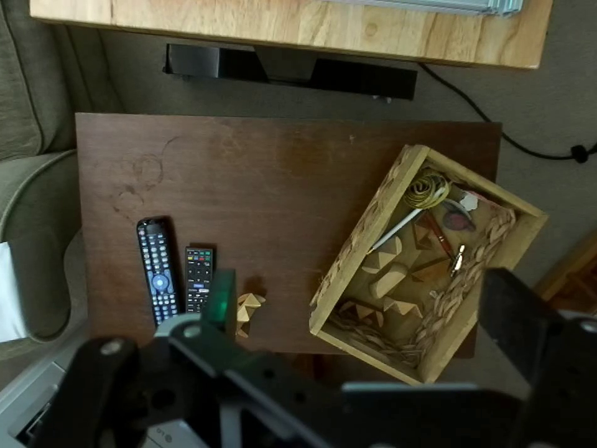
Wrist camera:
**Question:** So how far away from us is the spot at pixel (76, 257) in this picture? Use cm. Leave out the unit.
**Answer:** 89

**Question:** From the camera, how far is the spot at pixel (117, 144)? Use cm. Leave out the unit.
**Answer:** 71

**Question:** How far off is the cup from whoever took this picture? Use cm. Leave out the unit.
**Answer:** Not found

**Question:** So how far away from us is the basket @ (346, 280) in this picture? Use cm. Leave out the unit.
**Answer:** 65

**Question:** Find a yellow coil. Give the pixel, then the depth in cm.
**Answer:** (426, 188), 67 centimetres

